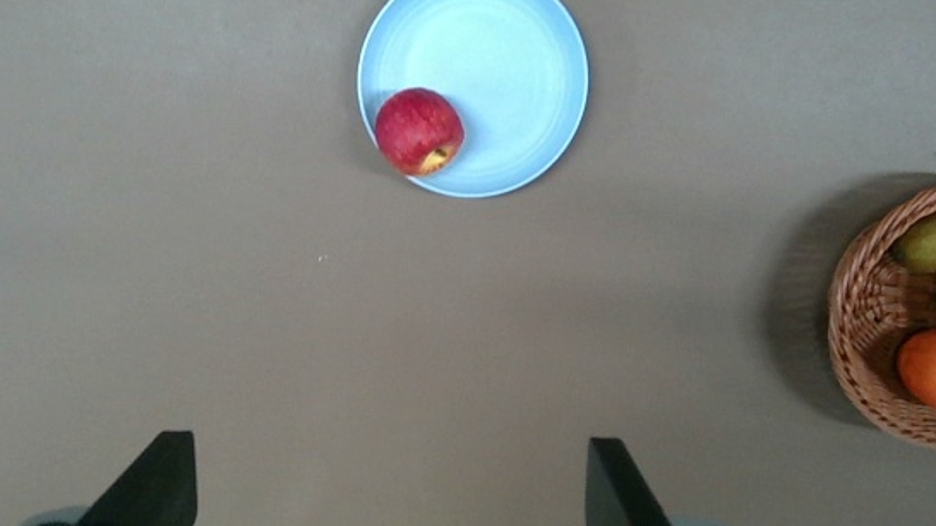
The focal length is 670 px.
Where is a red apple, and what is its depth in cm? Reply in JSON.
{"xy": [419, 127], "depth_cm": 54.0}
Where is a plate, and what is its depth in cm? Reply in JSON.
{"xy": [475, 33], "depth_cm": 58.6}
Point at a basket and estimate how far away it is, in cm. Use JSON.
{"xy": [880, 304], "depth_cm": 60.6}
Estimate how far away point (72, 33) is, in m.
0.60
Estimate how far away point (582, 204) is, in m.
0.62
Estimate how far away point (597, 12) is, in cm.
58.5
